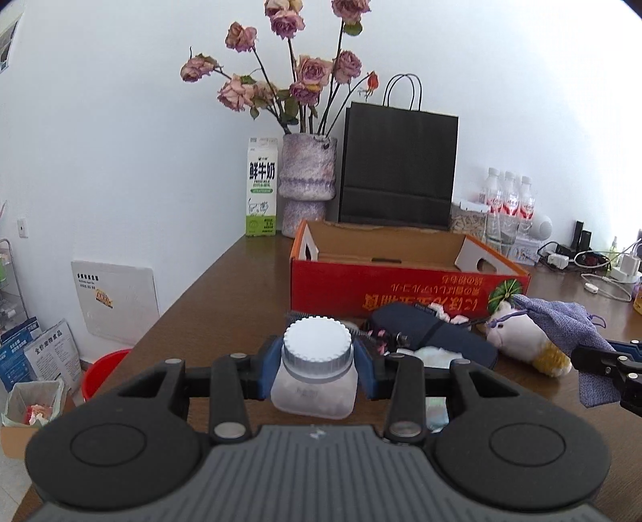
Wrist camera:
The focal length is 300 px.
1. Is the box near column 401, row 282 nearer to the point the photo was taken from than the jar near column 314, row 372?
no
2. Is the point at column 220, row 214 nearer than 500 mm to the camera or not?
no
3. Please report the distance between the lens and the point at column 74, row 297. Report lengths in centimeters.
approximately 90.3 cm
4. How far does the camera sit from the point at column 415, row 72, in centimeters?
approximately 61.6 cm
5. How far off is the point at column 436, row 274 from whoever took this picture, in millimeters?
approximately 327 mm
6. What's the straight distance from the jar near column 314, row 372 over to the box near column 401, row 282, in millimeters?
approximately 224 mm
